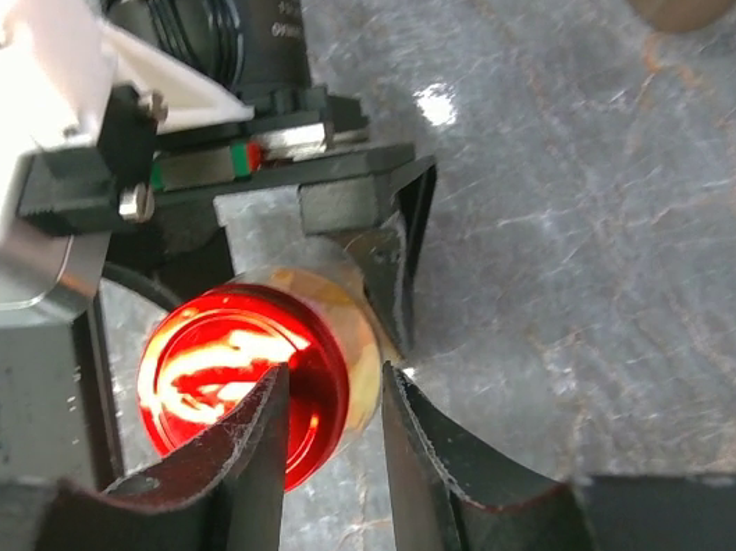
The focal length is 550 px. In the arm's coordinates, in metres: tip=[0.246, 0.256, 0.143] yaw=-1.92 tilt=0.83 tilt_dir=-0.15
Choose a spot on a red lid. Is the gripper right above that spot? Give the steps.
Red lid: pixel (212, 349)
Spot straight below the gripper: (338, 383)
Error right in the image ≈ -0.037 m
Error up in the image ≈ 0.008 m
Image right, in the arm's axes = (cos(yaw), sin(yaw)) = (cos(-1.92), sin(-1.92)) = (-0.342, -0.940)
Image up, in the arm's axes = (-sin(yaw), cos(yaw)) = (0.940, -0.342)
Move = error right * image right + error up * image up = -0.037 * (-0.342, -0.940) + 0.008 * (0.940, -0.342) = (0.020, 0.032) m
Goal = tip + move = (0.246, 0.256) + (0.020, 0.032) = (0.266, 0.288) m
Distance to move = sqrt(0.020^2 + 0.032^2) = 0.038 m
Lined up (within 0.02 m)? 0.038 >= 0.02, so no
